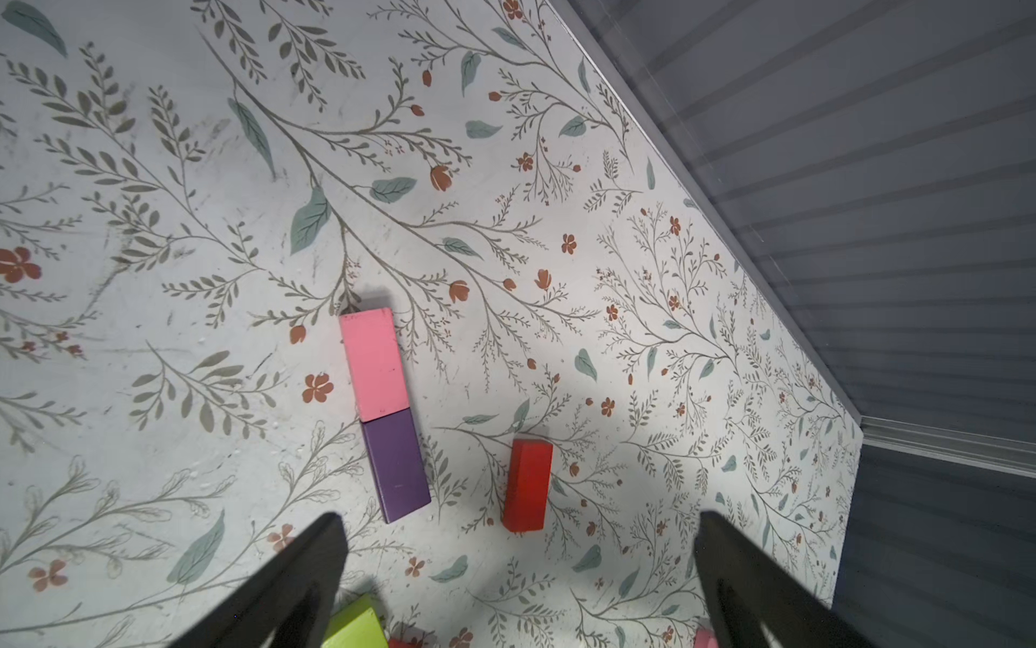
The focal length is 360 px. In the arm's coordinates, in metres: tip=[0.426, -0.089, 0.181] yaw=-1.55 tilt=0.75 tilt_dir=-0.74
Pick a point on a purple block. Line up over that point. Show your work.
Purple block: pixel (395, 466)
Where the gripper would land: (386, 424)
Offset right in the picture ~ 0.005 m
Offset up in the picture ~ -0.024 m
Picture right, in the arm's axes = (cos(yaw), sin(yaw)) = (cos(-1.55), sin(-1.55)) = (0.021, -1.000)
Picture up, in the arm's axes = (-sin(yaw), cos(yaw)) = (1.000, 0.021)
Move = offset right * picture right + offset up * picture up = 0.005 * (0.021, -1.000) + (-0.024) * (1.000, 0.021) = (-0.024, -0.006) m
Target = tip + move = (0.426, -0.089) + (-0.024, -0.006) = (0.402, -0.095) m
Distance to move = sqrt((-0.024)**2 + (-0.006)**2) = 0.025 m
Lined up before the move (within 0.02 m)? 0.025 >= 0.02, so no
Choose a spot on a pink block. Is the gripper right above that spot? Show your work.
Pink block: pixel (373, 365)
Where the gripper would land: (386, 424)
Offset right in the picture ~ -0.008 m
Offset up in the picture ~ 0.033 m
Picture right, in the arm's axes = (cos(yaw), sin(yaw)) = (cos(-1.55), sin(-1.55)) = (0.021, -1.000)
Picture up, in the arm's axes = (-sin(yaw), cos(yaw)) = (1.000, 0.021)
Move = offset right * picture right + offset up * picture up = -0.008 * (0.021, -1.000) + 0.033 * (1.000, 0.021) = (0.033, 0.009) m
Target = tip + move = (0.426, -0.089) + (0.033, 0.009) = (0.459, -0.080) m
Distance to move = sqrt(0.033**2 + 0.009**2) = 0.034 m
Lined up (within 0.02 m)? 0.034 >= 0.02, so no
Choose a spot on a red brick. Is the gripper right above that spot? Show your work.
Red brick: pixel (526, 485)
Where the gripper would land: (386, 424)
Offset right in the picture ~ 0.100 m
Offset up in the picture ~ -0.053 m
Picture right, in the arm's axes = (cos(yaw), sin(yaw)) = (cos(-1.55), sin(-1.55)) = (0.021, -1.000)
Picture up, in the arm's axes = (-sin(yaw), cos(yaw)) = (1.000, 0.021)
Move = offset right * picture right + offset up * picture up = 0.100 * (0.021, -1.000) + (-0.053) * (1.000, 0.021) = (-0.051, -0.101) m
Target = tip + move = (0.426, -0.089) + (-0.051, -0.101) = (0.375, -0.190) m
Distance to move = sqrt((-0.051)**2 + (-0.101)**2) = 0.113 m
Lined up (within 0.02 m)? 0.113 >= 0.02, so no
